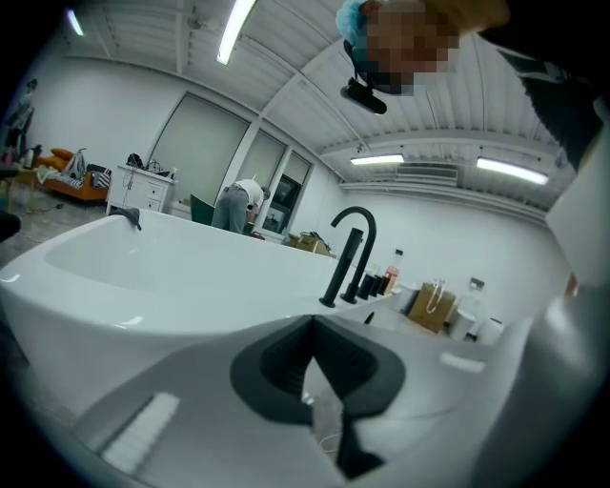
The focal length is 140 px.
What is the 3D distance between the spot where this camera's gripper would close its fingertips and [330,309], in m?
0.219

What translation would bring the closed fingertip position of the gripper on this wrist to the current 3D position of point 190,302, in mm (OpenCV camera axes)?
(-164, 26, 42)

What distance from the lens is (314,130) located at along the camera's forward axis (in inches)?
100.00

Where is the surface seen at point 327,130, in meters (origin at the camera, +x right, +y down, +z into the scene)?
(0.402, -2.273, 2.424)

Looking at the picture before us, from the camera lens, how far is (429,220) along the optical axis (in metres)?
2.487

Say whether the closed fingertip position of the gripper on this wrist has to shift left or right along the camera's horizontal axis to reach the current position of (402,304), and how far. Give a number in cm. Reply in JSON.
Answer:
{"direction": "right", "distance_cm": 153.0}

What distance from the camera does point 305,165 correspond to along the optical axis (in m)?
3.448

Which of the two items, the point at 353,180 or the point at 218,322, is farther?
the point at 353,180

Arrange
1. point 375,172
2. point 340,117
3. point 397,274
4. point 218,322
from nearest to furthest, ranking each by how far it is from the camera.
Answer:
point 218,322
point 397,274
point 340,117
point 375,172

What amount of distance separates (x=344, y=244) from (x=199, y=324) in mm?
3942

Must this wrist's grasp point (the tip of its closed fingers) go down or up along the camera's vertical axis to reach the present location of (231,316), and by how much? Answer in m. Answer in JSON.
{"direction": "down", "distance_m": 0.045}

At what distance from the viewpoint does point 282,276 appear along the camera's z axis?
3.198 ft

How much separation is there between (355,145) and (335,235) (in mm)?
2468

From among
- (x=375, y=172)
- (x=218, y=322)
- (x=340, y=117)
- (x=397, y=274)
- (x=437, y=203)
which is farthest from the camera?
(x=375, y=172)

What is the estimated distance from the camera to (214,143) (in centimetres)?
218.4

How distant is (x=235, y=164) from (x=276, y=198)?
1211 millimetres

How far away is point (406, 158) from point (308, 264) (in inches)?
111.61

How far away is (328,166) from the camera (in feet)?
11.321

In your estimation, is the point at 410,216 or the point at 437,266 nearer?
the point at 437,266

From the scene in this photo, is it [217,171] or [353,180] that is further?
[353,180]

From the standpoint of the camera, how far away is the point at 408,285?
2.052 metres

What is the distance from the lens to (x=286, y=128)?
2.539 m

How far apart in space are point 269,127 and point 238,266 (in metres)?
3.210

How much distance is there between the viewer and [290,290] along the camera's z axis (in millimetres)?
1024

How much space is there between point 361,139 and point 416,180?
4.595 ft

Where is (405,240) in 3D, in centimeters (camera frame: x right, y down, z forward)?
(215.2, -5.9, 279.2)

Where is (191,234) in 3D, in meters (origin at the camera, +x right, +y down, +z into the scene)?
(-0.560, -0.041, 0.581)
